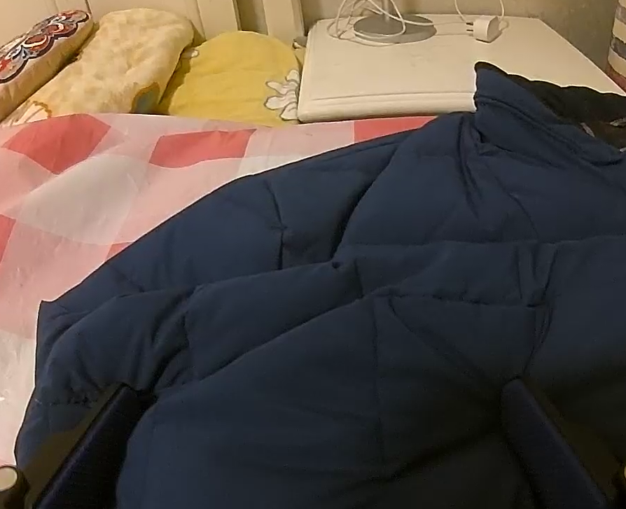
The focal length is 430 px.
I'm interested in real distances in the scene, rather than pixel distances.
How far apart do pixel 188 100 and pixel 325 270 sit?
1.920ft

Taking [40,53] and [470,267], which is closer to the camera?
[470,267]

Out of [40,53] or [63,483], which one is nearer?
[63,483]

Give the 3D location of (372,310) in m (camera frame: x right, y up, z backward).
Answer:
(0.015, -0.014, -0.111)

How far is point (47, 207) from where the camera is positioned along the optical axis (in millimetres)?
188

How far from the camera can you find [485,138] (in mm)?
172

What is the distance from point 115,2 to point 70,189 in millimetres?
754

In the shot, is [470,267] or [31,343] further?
[31,343]

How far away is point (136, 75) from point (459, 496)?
66.6 centimetres

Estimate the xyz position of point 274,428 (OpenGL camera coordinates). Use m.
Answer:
(-0.009, -0.040, -0.094)

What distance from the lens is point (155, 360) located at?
111 mm

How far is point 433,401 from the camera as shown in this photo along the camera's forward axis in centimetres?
9.8

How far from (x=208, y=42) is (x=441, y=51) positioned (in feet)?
1.369

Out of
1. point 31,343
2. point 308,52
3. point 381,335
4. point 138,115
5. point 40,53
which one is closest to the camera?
point 381,335

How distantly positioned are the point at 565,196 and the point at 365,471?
0.123 meters

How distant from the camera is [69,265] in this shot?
175 millimetres

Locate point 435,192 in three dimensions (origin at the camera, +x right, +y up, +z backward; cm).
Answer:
(4.4, 2.2, -15.2)

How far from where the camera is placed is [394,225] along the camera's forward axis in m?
0.145

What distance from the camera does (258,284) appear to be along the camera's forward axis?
0.122 m

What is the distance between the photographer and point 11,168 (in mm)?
198

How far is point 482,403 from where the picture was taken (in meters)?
0.100

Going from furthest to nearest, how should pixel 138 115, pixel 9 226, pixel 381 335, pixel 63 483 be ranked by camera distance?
pixel 138 115, pixel 9 226, pixel 381 335, pixel 63 483

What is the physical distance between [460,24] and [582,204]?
0.712 meters
